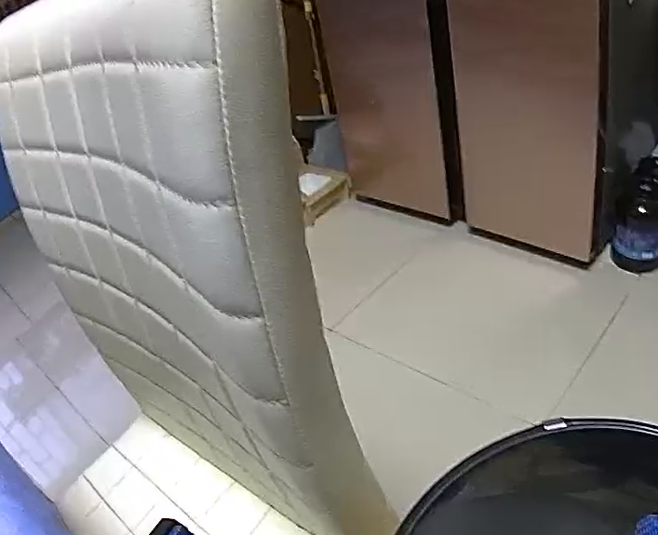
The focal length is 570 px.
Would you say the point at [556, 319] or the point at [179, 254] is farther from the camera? the point at [556, 319]
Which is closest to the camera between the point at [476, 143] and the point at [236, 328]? the point at [236, 328]
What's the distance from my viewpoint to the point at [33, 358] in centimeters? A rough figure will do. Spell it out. one hundred seventy centimetres
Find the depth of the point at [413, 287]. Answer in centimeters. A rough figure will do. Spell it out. one hundred forty-nine centimetres
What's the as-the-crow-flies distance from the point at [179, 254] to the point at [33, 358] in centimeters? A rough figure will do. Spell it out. one hundred sixty-eight centimetres
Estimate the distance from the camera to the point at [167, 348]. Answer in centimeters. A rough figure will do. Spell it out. forty-four centimetres
